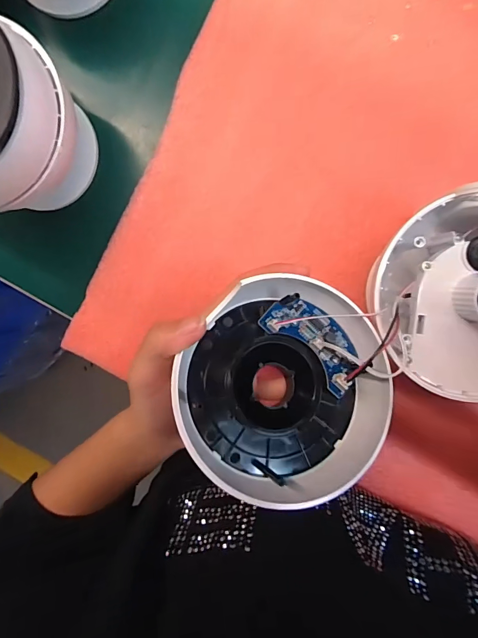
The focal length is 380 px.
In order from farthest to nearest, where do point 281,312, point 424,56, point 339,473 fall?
point 424,56, point 281,312, point 339,473

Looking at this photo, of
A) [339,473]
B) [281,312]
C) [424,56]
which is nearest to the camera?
[339,473]

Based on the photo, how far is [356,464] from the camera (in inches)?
7.87

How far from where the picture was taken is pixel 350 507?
0.26m

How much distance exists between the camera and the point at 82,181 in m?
0.31

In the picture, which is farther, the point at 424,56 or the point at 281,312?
the point at 424,56

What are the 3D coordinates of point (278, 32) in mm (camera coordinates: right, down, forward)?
(29, -210, 281)

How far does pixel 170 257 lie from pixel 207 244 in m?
0.03

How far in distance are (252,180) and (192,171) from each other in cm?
4.7

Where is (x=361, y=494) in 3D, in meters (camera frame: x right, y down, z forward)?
(0.090, 0.128, 0.279)

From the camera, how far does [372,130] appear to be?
28.1 cm

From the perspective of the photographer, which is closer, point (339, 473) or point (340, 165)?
point (339, 473)

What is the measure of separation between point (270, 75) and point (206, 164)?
0.258ft

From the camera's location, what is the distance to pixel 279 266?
0.22 metres

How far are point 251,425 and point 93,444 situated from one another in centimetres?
11.7

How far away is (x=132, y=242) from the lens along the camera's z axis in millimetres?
307

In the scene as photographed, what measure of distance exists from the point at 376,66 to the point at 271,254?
15.3 centimetres

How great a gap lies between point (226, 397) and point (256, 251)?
0.435 feet

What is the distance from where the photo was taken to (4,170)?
22.0 cm

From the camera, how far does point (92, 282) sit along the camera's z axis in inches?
12.28

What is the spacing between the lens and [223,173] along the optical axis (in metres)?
0.30

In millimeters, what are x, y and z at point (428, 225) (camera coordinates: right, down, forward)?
(124, -61, 250)

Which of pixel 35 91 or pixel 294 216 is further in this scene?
pixel 294 216
